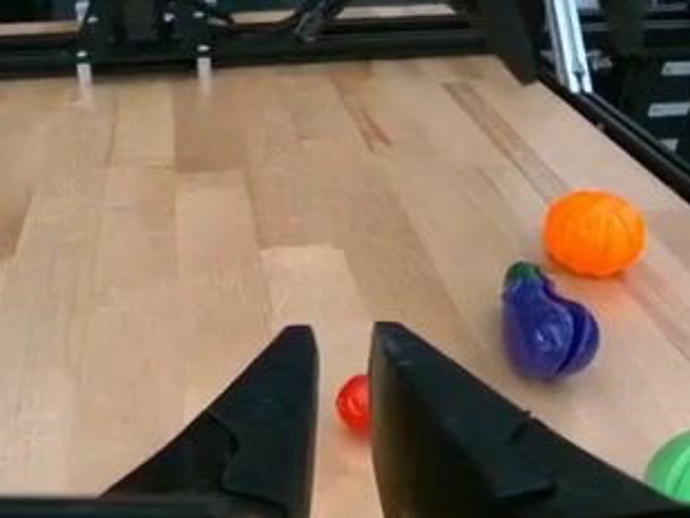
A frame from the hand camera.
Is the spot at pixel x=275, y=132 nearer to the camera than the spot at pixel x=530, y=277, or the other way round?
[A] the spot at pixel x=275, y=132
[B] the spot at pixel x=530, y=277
B
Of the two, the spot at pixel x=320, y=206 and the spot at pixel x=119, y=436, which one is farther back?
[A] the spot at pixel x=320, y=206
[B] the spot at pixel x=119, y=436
A
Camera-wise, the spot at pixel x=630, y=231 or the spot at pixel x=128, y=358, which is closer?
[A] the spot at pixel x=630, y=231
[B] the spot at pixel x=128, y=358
B
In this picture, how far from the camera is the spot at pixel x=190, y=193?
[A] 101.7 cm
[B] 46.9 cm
B
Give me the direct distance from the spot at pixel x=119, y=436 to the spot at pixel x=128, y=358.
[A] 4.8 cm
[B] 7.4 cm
A
